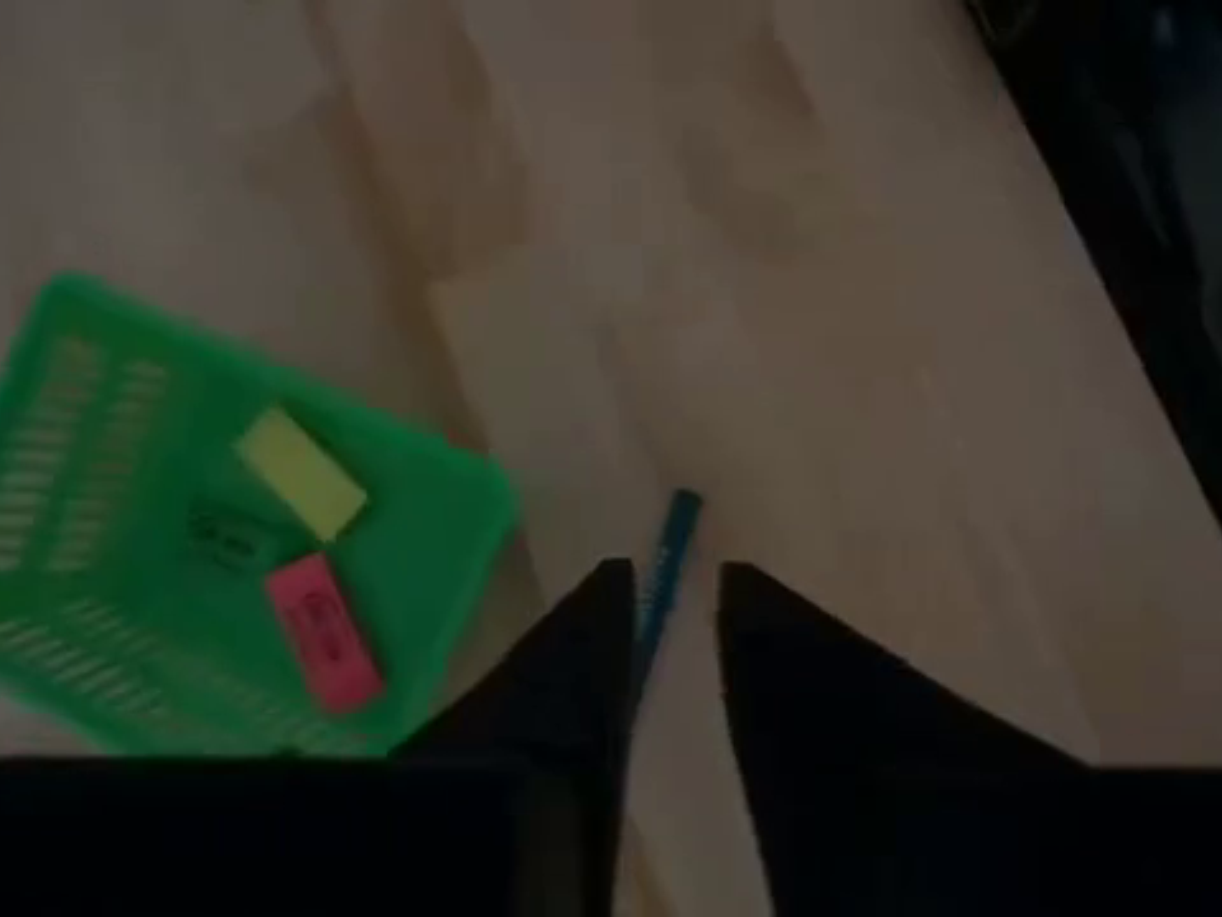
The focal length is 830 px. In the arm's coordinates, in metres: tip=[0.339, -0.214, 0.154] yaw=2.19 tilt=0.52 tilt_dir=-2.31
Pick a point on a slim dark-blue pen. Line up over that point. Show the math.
Slim dark-blue pen: at (668, 566)
Where the gripper would land: (712, 604)
Offset right in the image ≈ -0.014 m
Offset up in the image ≈ 0.013 m
Image right, in the arm's axes = (cos(yaw), sin(yaw)) = (cos(2.19), sin(2.19)) = (-0.580, 0.814)
Image up, in the arm's axes = (-sin(yaw), cos(yaw)) = (-0.814, -0.580)
Move = offset right · image right + offset up · image up = -0.014 · (-0.580, 0.814) + 0.013 · (-0.814, -0.580) = (-0.002, -0.019) m
New position = tip + move = (0.339, -0.214) + (-0.002, -0.019) = (0.337, -0.233) m
Length of the move = √((-0.002)² + (-0.019)²) = 0.019 m
Already lined up (within 0.02 m)? 0.019 < 0.02, so yes
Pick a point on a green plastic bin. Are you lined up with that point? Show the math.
Green plastic bin: at (54, 472)
Where the gripper would land: (712, 604)
Offset right in the image ≈ -0.206 m
Offset up in the image ≈ 0.042 m
Image right, in the arm's axes = (cos(yaw), sin(yaw)) = (cos(2.19), sin(2.19)) = (-0.580, 0.814)
Image up, in the arm's axes = (-sin(yaw), cos(yaw)) = (-0.814, -0.580)
Move = offset right · image right + offset up · image up = -0.206 · (-0.580, 0.814) + 0.042 · (-0.814, -0.580) = (0.085, -0.192) m
New position = tip + move = (0.339, -0.214) + (0.085, -0.192) = (0.424, -0.406) m
Length of the move = √(0.085² + (-0.192)²) = 0.210 m
Lined up (within 0.02 m)? 0.210 ≥ 0.02, so no
